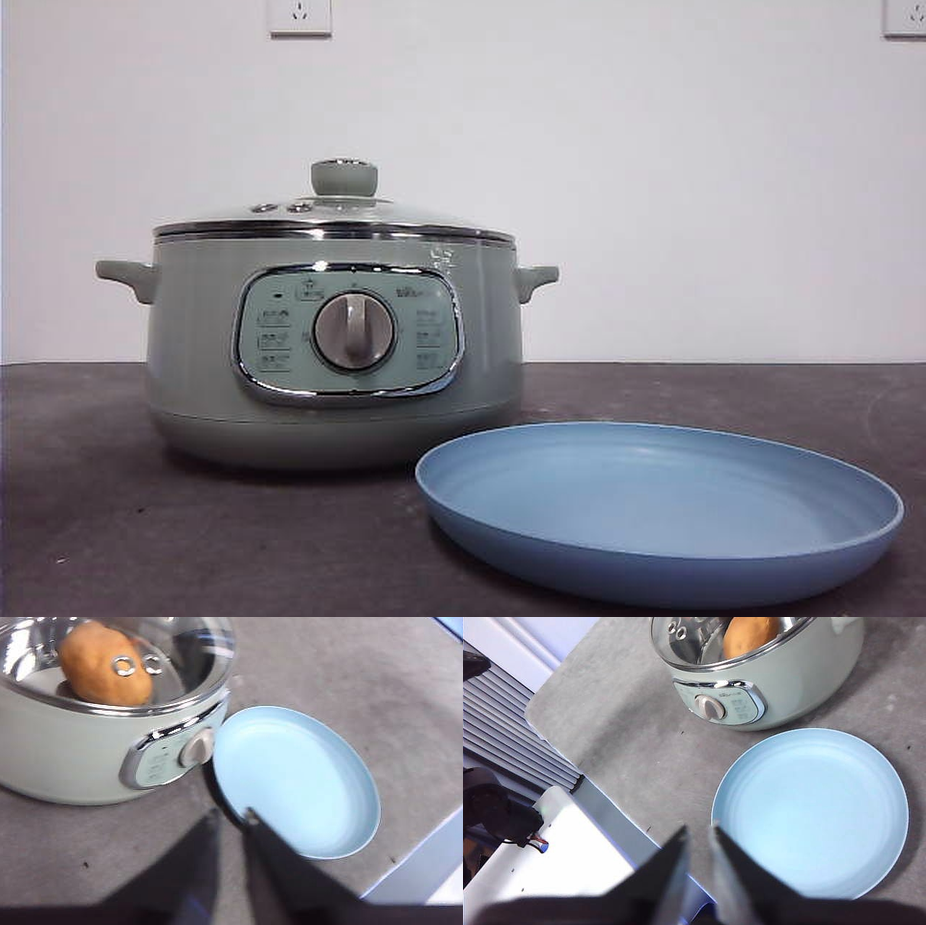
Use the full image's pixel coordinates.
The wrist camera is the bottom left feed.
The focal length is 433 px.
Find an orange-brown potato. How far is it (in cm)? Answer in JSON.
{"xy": [105, 662], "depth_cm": 36.2}
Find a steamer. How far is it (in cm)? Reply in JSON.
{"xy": [44, 753], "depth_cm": 31.2}
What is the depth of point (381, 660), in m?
0.761
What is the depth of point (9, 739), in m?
0.310
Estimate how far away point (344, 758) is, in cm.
53.4
